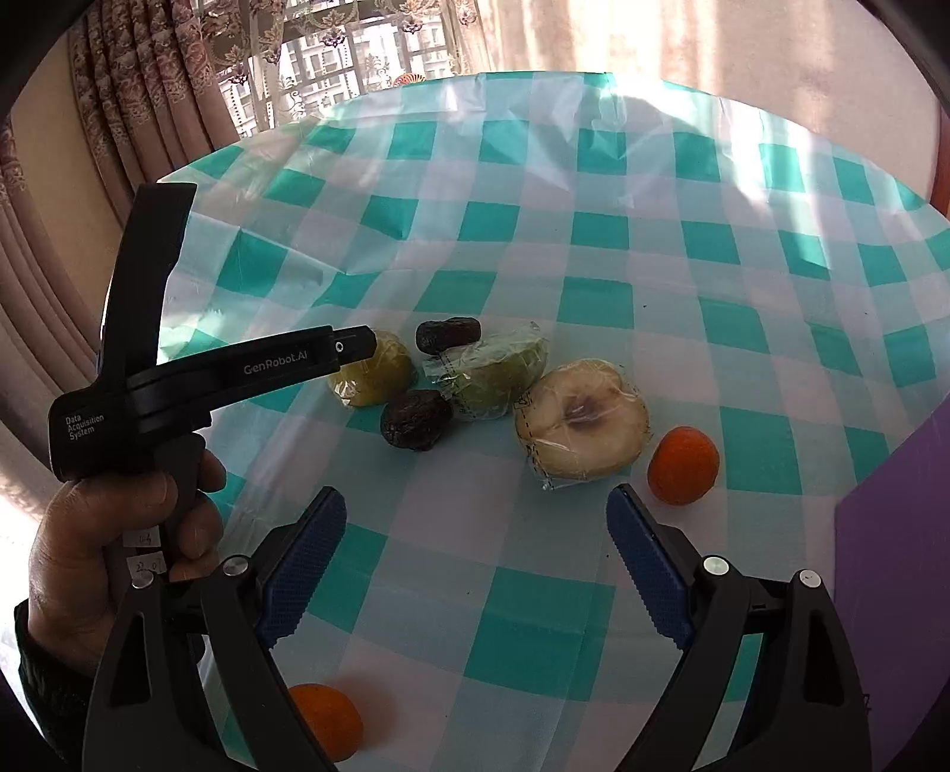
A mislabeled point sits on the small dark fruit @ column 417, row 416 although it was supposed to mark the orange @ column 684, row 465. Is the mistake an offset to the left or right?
Left
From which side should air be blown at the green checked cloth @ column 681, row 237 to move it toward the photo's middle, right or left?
Right
